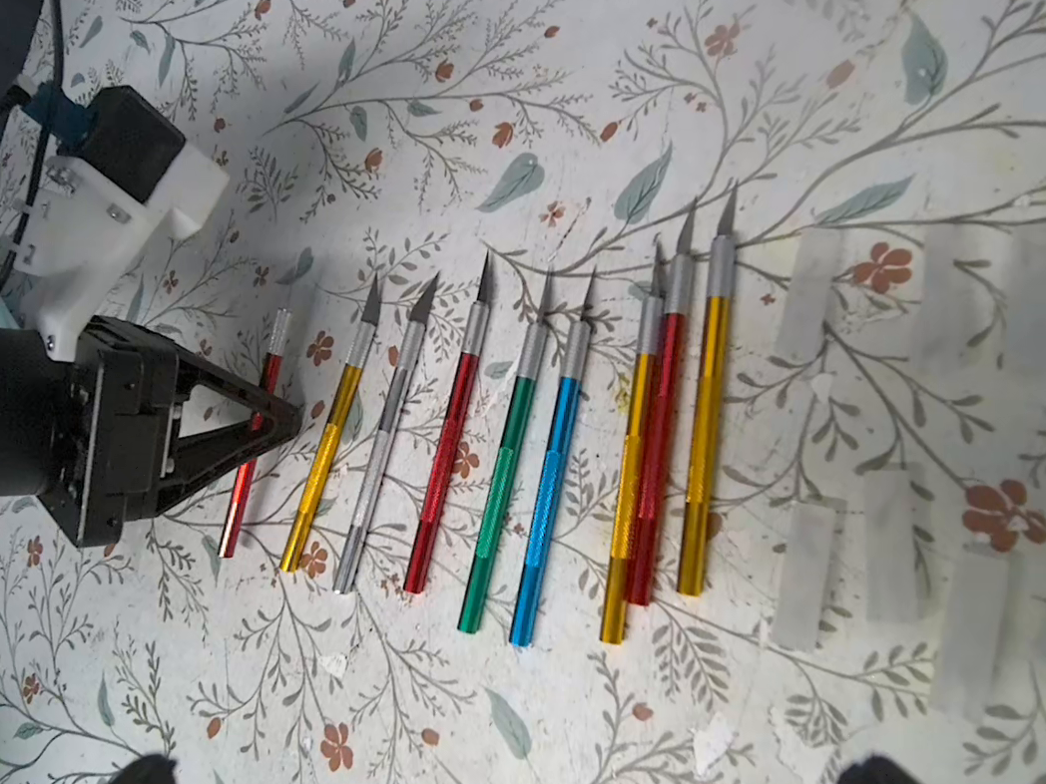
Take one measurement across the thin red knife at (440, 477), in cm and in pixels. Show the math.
Real span ≈ 13.1 cm
Edges: (413, 593), (492, 265)
Span in pixels = sqrt((492 - 413)^2 + (593 - 265)^2) = 337 px
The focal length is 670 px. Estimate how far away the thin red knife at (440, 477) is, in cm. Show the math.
Distance = focal length * real span / span in pixels = 670 * 13.1 / 337 = 26.0 cm
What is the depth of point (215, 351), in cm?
37.1
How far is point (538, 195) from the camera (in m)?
0.28
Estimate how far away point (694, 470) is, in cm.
22.0
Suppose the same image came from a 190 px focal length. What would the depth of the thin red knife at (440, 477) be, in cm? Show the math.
Distance = focal length * real span / span in pixels = 190 * 13.1 / 337 = 7.4 cm
